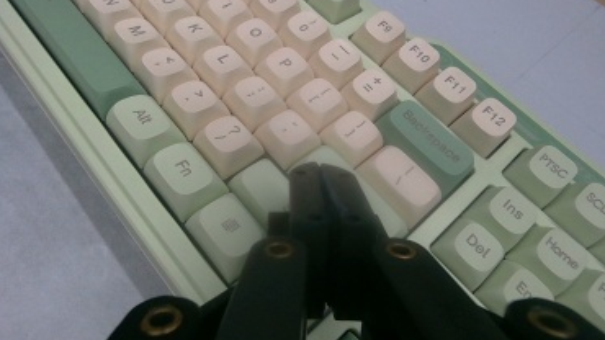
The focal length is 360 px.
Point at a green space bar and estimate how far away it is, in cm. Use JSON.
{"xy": [97, 72], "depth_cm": 12.0}
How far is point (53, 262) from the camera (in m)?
0.114
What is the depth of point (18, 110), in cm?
13.8
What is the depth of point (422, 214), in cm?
11.8
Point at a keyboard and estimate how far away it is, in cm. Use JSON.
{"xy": [205, 87], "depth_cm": 12.4}
